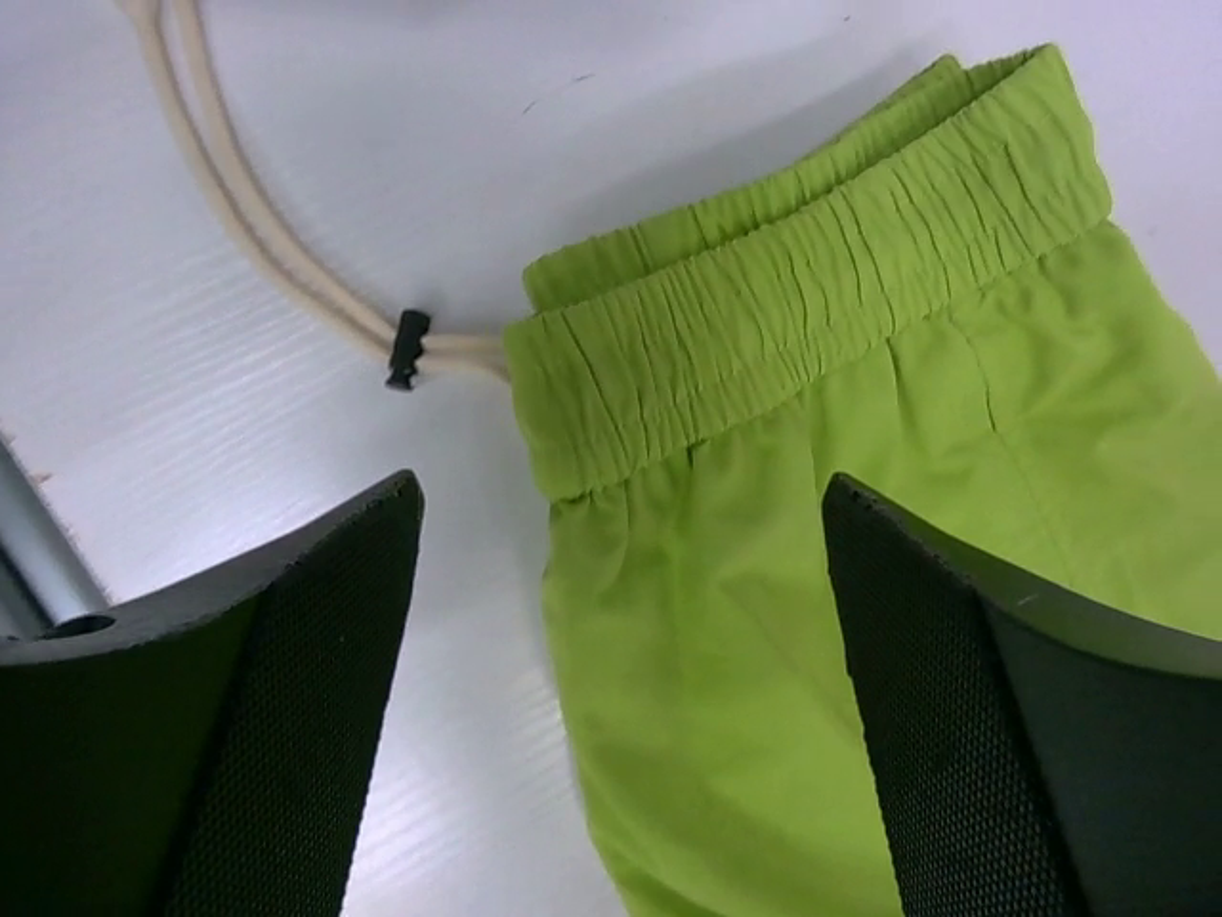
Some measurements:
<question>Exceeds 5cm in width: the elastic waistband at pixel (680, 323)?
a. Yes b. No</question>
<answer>a</answer>
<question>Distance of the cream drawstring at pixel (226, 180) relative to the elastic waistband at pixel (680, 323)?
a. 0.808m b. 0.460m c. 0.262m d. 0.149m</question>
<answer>d</answer>
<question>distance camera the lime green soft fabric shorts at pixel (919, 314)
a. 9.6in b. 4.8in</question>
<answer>a</answer>
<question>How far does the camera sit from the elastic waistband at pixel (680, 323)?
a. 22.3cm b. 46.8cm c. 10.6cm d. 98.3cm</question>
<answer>a</answer>
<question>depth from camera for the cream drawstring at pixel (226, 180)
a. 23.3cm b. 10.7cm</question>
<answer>a</answer>
